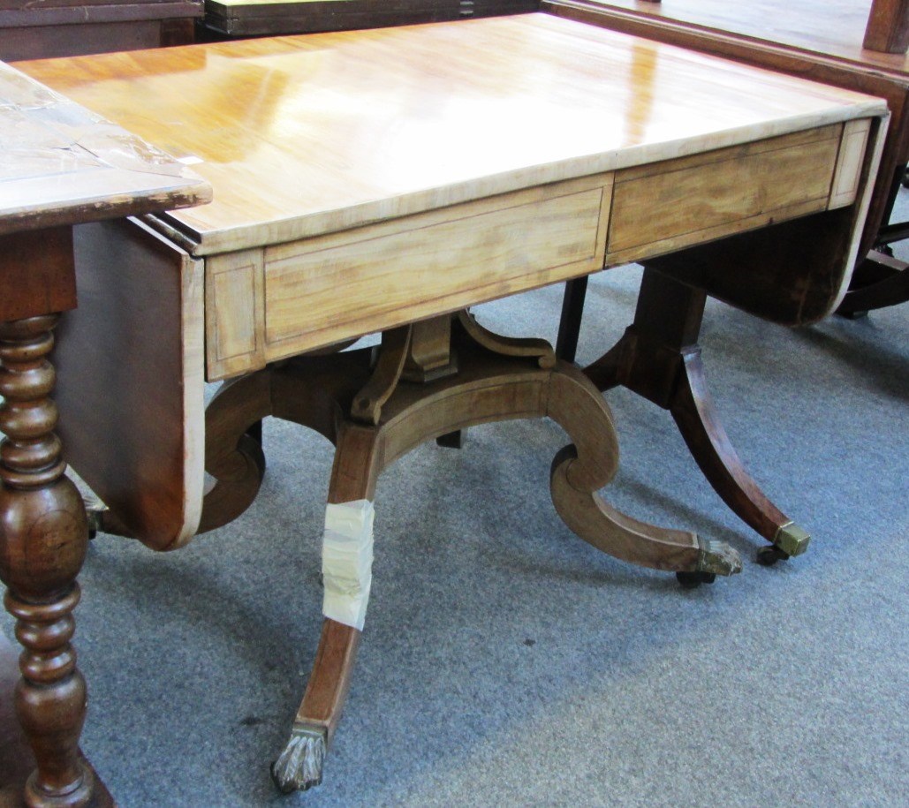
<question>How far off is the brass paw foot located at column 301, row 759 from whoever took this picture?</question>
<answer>about 2.03 m</answer>
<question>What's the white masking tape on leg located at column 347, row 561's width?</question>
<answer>about 0.06 m</answer>
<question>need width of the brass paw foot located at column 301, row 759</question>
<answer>about 0.05 m</answer>
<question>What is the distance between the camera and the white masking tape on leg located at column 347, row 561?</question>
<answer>about 2.12 m</answer>
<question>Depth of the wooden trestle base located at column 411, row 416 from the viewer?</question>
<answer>about 2.21 m</answer>
